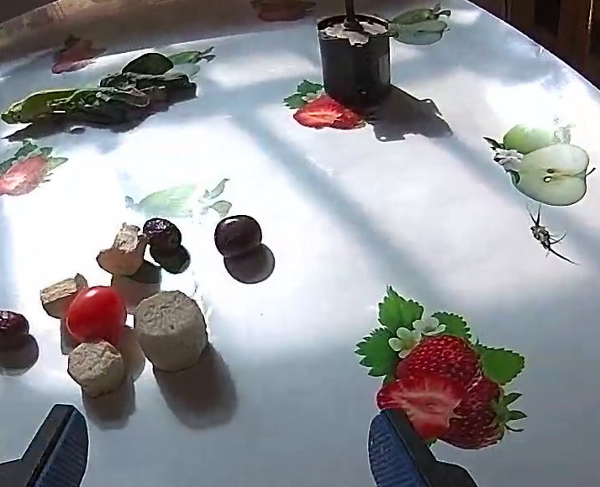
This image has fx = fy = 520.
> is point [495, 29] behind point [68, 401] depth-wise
Yes
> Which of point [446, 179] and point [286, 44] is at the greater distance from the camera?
Point [286, 44]
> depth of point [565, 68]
35.4 cm
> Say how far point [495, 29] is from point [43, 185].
42.7 cm
